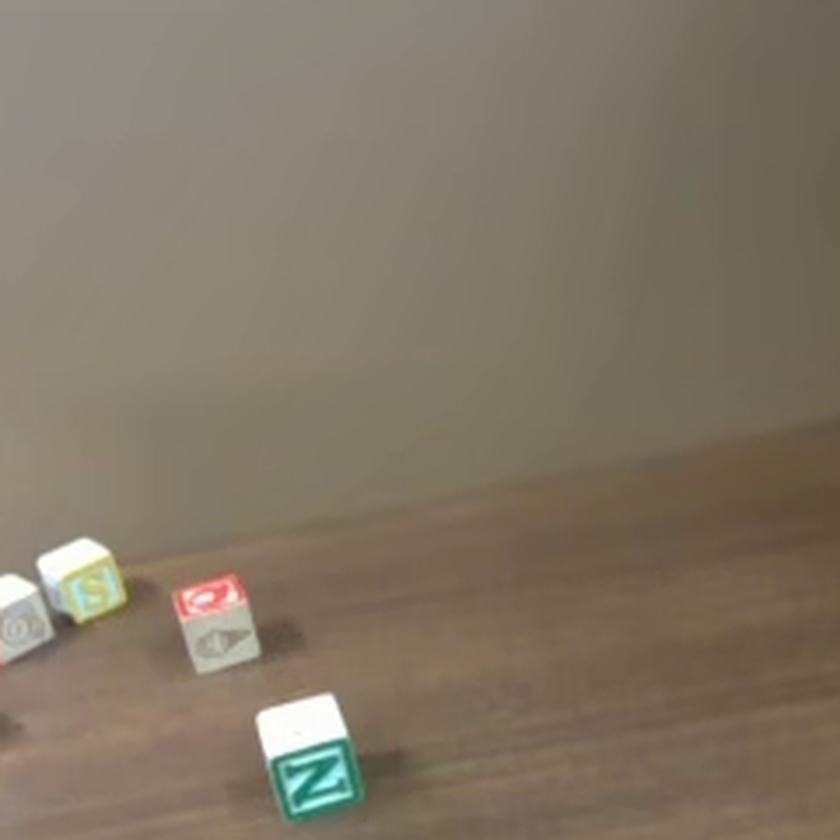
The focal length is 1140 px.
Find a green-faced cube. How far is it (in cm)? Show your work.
Location: (299, 726)
Edges: (295, 701), (325, 809)
Apparent size = √((325 - 295)² + (809 - 701)²) = 112 px
Actual size ≈ 4.0 cm
Depth = focal length × actual size / apparent size = 1140 × 4.0 / 112 = 40.7 cm
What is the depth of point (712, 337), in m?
0.625
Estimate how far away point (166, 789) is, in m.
0.437
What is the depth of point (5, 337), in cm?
57.6
